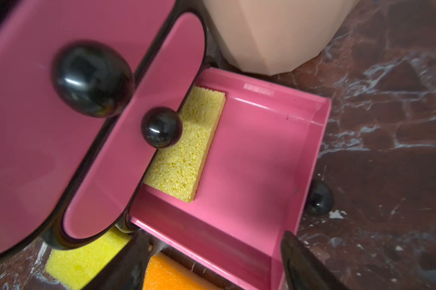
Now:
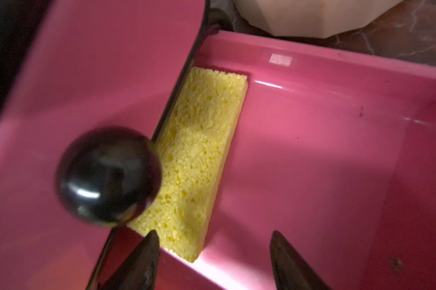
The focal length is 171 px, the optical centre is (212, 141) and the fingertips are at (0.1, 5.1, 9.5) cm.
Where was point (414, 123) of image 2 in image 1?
[311, 123]
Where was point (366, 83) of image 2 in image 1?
[286, 101]
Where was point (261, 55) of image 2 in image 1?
[233, 82]
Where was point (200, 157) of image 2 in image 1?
[195, 139]
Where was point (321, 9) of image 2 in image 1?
[264, 61]
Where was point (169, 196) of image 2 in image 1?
[174, 163]
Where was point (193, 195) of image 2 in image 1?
[190, 161]
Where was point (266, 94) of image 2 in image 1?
[236, 104]
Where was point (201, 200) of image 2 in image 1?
[195, 164]
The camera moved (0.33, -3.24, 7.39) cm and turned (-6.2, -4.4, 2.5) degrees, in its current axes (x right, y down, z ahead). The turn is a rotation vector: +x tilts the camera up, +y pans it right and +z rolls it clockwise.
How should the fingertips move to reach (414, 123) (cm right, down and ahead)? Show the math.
In image 1: (311, 123)
Lens distortion: small
Corrected for the turn = (311, 123) rotated by (6.2, 4.4, -2.5) degrees = (330, 98)
Parallax in x = 330 - 414 = -84 px
Pixels from centre = 330 - 212 = 118 px
Depth = (focal length * move right - pixels from centre * move ahead) / parallax = (171 * 0.33 - 118 * 7.39) / (-84) = (56.43 - 872.02) / (-84) = -815.59 / (-84) = 9.7 cm
Right of the camera = (x - centre x) * depth / focal length = (414 - 212) * 9.7 / 171 = 11.5 cm
Down from the camera = (y - centre y) * depth / focal length = (123 - 141) * 9.7 / 171 = -1.0 cm
Offset = (right, down, depth) - fingertips = (11.5, -1.0, 9.7) - (0.1, 5.1, 9.5) = (11.4, -6.1, 0.2) cm
Between the fingers? no
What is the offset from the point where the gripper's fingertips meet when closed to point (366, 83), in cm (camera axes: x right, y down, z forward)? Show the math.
In image 1: (286, 101)
Lens distortion: small
Corrected for the turn = (286, 101) rotated by (6.2, 4.4, -2.5) degrees = (303, 75)
Parallax in x = 303 - 366 = -63 px
Pixels from centre = 303 - 212 = 91 px
Depth = (focal length * move right - pixels from centre * move ahead) / parallax = (171 * 0.33 - 91 * 7.39) / (-63) = (56.43 - 672.49) / (-63) = -616.06 / (-63) = 9.8 cm
Right of the camera ≈ 8.8 cm
Down from the camera ≈ -3.1 cm
Offset = (right, down, depth) - fingertips = (8.8, -3.1, 9.8) - (0.1, 5.1, 9.5) = (8.7, -8.2, 0.3) cm
Between the fingers? no
